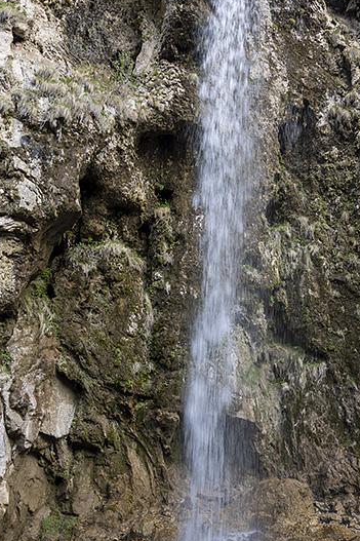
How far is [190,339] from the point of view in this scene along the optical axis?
389 inches

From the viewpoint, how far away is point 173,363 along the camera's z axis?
972 centimetres

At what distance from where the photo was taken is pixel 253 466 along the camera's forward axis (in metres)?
9.34

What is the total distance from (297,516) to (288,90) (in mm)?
8684

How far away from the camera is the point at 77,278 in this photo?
9584 millimetres

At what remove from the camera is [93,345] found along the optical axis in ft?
30.7

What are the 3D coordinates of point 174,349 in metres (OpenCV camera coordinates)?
(-0.09, 1.57, 9.81)

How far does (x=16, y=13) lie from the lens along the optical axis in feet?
32.4

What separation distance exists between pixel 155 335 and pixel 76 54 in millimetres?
6419

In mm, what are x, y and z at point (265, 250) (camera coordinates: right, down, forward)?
(1811, -410, 10267)

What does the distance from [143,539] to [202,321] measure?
397cm

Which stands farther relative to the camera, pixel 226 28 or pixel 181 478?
pixel 226 28

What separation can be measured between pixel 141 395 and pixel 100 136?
5.03 metres

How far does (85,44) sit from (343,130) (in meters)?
6.12

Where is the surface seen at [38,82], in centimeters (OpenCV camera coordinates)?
(-261, -348, 930)

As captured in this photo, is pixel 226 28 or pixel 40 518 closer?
pixel 40 518

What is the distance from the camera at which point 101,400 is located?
9.19m

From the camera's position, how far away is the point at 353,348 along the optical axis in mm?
9457

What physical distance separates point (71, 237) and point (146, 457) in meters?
4.45

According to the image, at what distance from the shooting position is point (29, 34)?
10.0 m
